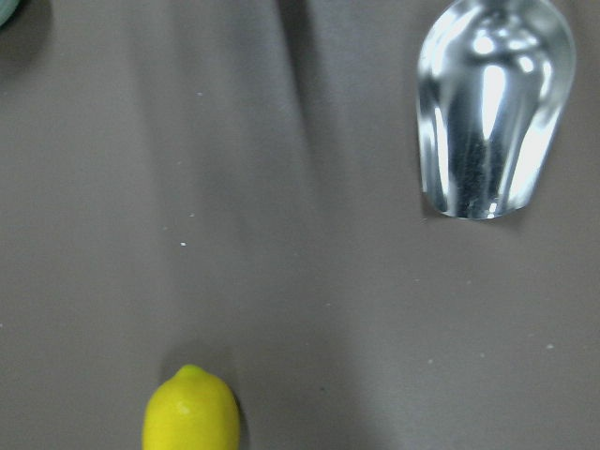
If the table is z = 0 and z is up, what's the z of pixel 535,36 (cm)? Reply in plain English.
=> Its height is 3.8cm.
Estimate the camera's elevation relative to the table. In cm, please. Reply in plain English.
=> It's 30.5cm up.
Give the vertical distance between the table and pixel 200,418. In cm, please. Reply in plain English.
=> It's 4.8cm up.
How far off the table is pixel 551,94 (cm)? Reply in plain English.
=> It's 3.3cm up.
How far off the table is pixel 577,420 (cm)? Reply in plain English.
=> It's 0.0cm up.
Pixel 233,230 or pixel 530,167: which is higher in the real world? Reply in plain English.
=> It's pixel 530,167.
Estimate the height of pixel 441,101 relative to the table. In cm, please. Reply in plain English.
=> It's 2.6cm up.
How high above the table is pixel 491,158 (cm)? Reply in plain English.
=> It's 2.8cm up.
